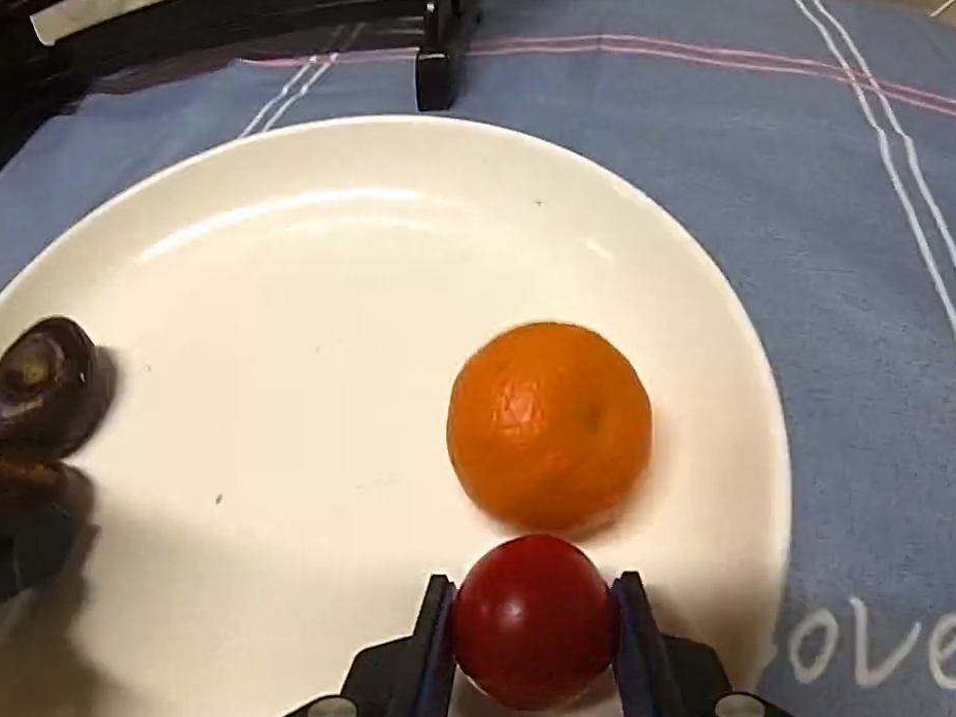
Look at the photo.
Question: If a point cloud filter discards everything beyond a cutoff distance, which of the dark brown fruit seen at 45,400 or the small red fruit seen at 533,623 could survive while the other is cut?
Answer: the small red fruit

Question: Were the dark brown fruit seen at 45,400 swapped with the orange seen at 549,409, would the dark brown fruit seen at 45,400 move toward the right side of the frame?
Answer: yes

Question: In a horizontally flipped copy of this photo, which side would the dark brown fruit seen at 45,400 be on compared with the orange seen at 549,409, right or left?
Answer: right

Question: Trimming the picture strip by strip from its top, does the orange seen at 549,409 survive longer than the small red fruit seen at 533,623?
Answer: no

